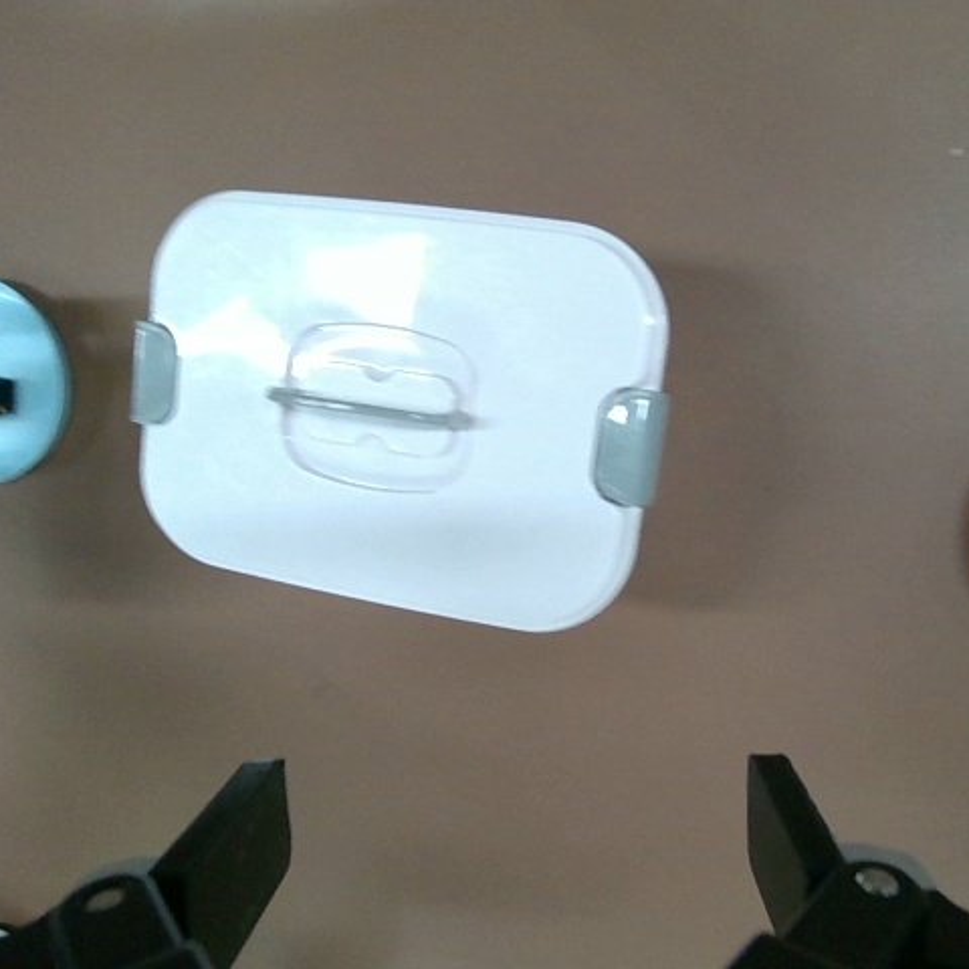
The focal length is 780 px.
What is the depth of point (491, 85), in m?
0.587
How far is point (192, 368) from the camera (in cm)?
49.4
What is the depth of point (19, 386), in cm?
70.5
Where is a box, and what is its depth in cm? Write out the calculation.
Pixel: (386, 544)
Endpoints: (369, 601), (425, 209)
Span in the image = sqrt((425 - 369)**2 + (601 - 209)**2) = 396 px
Actual span ~ 23.9 cm
Depth = focal length * actual span / span in the image = 780 * 23.9 / 396 = 47.1 cm
